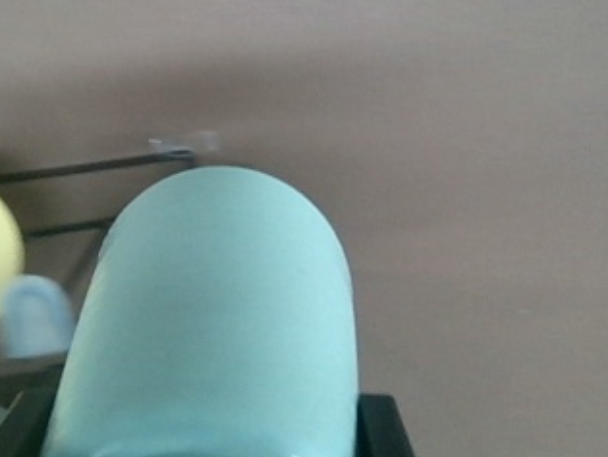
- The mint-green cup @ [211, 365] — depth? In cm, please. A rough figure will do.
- About 13 centimetres from the camera.
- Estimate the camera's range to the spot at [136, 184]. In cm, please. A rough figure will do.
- It's roughly 36 centimetres from the lens.
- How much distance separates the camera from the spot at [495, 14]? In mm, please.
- The camera is 350 millimetres from the spot at [495, 14].
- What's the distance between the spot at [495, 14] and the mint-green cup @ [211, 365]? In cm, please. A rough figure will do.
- Estimated: 27 centimetres.
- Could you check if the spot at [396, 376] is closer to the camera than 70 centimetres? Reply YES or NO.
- YES.
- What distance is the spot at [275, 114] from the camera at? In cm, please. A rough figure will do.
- The spot at [275, 114] sits about 36 centimetres away.
